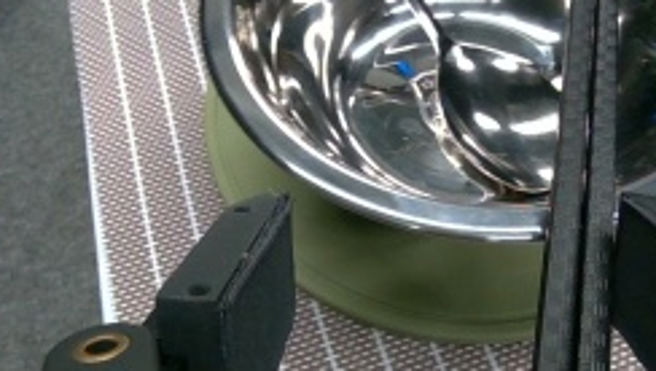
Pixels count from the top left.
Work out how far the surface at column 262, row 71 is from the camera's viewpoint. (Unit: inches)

5.6 inches

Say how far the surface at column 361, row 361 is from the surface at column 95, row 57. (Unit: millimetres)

138 millimetres

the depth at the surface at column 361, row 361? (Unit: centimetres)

14.7 centimetres

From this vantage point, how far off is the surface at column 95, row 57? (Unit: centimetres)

20.9 centimetres

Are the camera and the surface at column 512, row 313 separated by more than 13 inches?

no

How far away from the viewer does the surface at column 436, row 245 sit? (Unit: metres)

0.152 metres

